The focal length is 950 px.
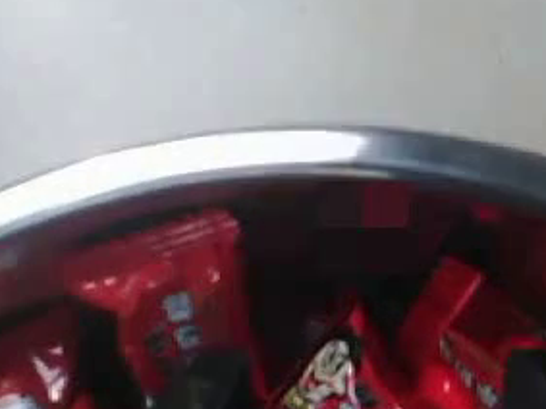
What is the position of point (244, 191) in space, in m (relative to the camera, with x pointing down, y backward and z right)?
(-0.002, -0.146, -0.004)

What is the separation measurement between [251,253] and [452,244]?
0.106 ft

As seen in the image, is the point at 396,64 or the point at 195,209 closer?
the point at 195,209

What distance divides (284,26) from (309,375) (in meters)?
0.08

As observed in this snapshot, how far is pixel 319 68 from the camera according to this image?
0.19 m

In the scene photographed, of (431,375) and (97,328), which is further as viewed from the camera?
(97,328)

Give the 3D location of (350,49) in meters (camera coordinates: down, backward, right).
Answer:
(-0.031, -0.190, 0.015)

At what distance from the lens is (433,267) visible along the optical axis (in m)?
0.15

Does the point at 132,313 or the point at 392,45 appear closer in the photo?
the point at 132,313

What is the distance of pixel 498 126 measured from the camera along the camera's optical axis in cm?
17.7

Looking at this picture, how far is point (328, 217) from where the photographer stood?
0.15 m

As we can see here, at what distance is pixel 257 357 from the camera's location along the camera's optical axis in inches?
6.14

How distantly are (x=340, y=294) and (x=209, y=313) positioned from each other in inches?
0.86

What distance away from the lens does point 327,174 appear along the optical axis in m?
0.14

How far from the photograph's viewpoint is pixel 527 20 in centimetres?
18.2

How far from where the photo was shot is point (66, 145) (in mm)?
199

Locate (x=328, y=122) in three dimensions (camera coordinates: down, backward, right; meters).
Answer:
(-0.016, -0.187, 0.011)

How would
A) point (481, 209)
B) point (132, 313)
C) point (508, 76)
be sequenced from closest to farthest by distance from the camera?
1. point (481, 209)
2. point (132, 313)
3. point (508, 76)

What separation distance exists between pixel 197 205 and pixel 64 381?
0.04m

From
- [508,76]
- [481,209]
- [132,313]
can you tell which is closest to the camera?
[481,209]

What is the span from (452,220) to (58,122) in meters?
0.10

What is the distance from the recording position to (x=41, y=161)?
7.84 inches

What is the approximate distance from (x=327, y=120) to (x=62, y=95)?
0.06m
